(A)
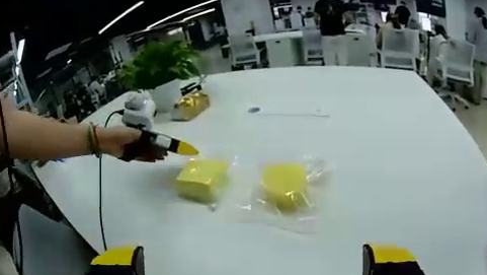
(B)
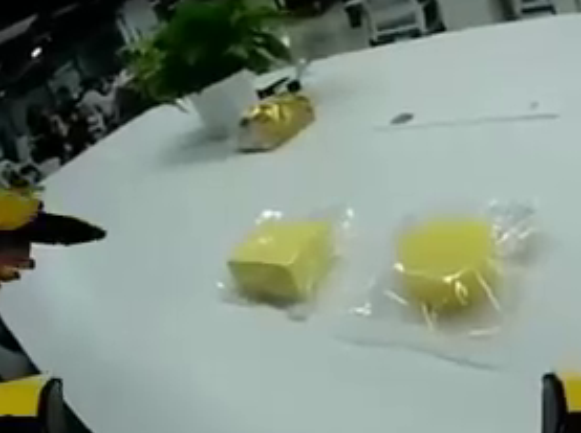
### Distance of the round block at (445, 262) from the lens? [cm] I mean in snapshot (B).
~30.9 cm.

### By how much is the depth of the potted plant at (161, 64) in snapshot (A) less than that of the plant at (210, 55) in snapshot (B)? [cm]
12.2 cm.

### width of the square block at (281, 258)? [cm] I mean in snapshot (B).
~9.9 cm.

